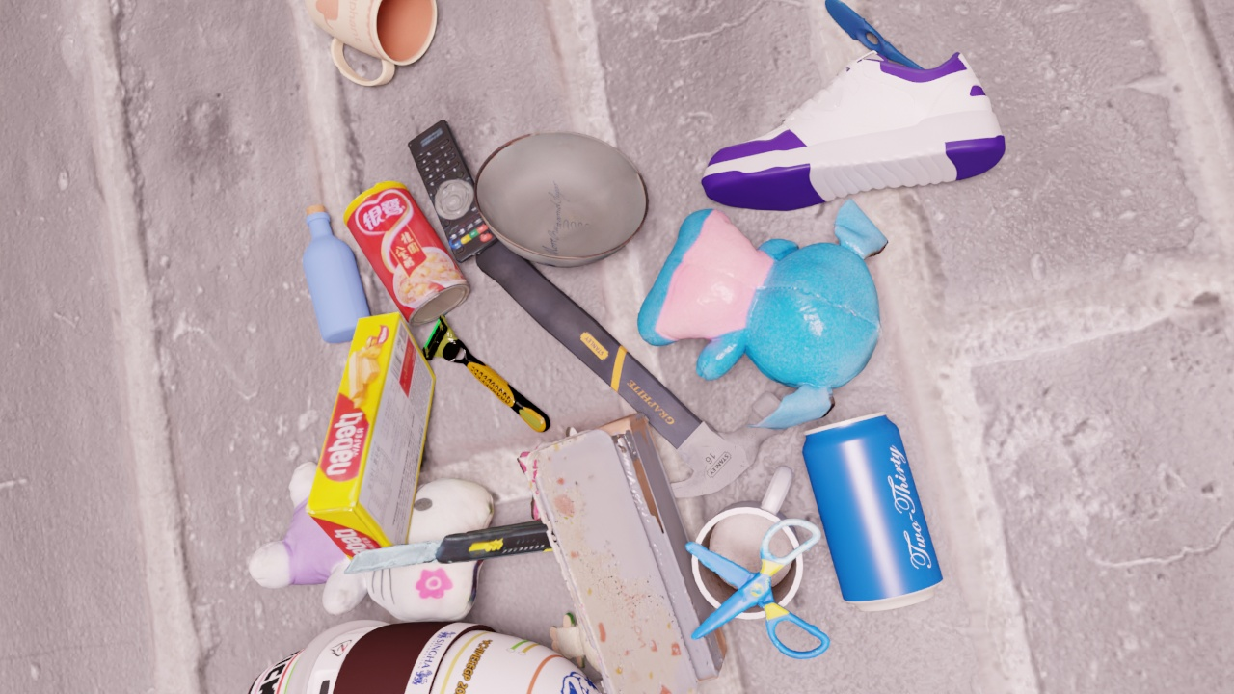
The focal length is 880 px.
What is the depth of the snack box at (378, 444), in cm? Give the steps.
Opposite edges: (400, 314), (343, 526)
Physical size parallel to the image plane ≈ 18.3 cm
Apparent size = √((400 - 343)² + (526 - 314)²) = 220 px
Distance from the camera = focal length × physical size / apparent size = 880 × 18.3 / 220 = 73.2 cm
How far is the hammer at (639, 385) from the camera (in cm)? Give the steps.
Opposite edges: (475, 258), (754, 460)
Physical size parallel to the image plane ≈ 30.7 cm
Apparent size = √((754 - 475)² + (460 - 258)²) = 344 px
Distance from the camera = focal length × physical size / apparent size = 880 × 30.7 / 344 = 78.5 cm
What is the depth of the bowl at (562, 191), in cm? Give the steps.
Opposite edges: (476, 199), (648, 199)
Physical size parallel to the image plane ≈ 15.3 cm
Apparent size = 648 - 476 = 172 px
Distance from the camera = focal length × physical size / apparent size = 880 × 15.3 / 172 = 78.3 cm
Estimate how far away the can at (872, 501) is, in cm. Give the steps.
Opposite edges: (844, 420), (897, 607)
Physical size parallel to the image plane ≈ 15.6 cm
Apparent size = √((897 - 844)² + (607 - 420)²) = 194 px
Distance from the camera = focal length × physical size / apparent size = 880 × 15.6 / 194 = 70.8 cm
